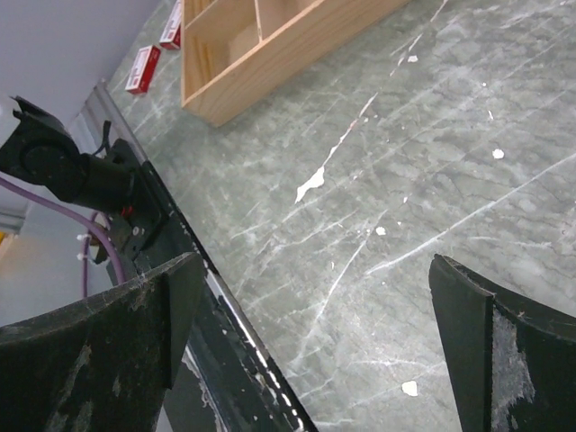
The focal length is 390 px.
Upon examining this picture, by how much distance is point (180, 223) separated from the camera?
0.442 metres

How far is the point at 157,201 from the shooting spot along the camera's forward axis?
474mm

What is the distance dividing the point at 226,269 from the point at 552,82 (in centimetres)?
30.1

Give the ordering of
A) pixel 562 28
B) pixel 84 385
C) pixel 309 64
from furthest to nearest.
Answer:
pixel 309 64 → pixel 562 28 → pixel 84 385

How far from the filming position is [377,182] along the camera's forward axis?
0.293 m

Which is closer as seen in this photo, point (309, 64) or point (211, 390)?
point (211, 390)

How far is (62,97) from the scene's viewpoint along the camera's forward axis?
700mm

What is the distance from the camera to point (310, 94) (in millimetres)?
366

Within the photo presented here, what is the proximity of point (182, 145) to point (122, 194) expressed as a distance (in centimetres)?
9.3

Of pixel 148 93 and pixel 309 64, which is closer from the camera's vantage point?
pixel 309 64

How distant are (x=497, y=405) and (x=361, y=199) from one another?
8.67 inches

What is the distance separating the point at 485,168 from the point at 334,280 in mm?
134

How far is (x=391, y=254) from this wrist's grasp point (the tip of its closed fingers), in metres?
0.136

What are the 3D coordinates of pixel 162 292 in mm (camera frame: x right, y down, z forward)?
(-38, 23, 123)

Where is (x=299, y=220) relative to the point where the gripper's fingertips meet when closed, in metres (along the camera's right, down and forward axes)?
(-0.001, -0.015, 0.185)

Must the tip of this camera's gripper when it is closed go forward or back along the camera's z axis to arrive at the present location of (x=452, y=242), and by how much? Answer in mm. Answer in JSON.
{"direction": "forward", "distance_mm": 95}

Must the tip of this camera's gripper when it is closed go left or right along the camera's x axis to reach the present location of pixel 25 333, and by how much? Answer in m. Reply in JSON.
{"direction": "left", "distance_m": 0.061}

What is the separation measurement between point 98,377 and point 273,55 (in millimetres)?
326

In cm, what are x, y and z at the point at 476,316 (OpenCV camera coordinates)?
(4.9, 2.6, 9.7)

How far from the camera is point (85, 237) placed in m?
0.562

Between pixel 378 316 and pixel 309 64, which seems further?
pixel 309 64

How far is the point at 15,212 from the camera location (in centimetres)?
76.7

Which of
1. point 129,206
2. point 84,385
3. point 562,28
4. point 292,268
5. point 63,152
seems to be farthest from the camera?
point 129,206

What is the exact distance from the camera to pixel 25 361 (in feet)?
0.229

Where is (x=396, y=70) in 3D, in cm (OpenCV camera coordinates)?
(8.8, -11.8, 30.9)

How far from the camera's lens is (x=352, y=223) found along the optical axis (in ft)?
0.978

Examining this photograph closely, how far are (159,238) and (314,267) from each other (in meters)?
0.223
